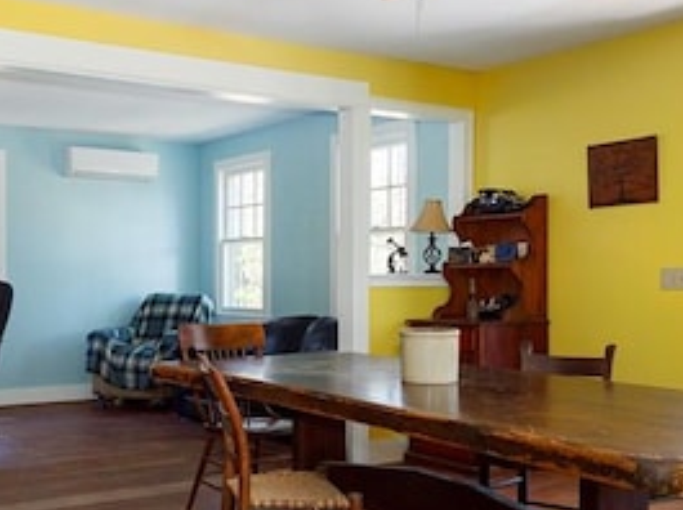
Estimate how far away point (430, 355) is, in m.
2.729
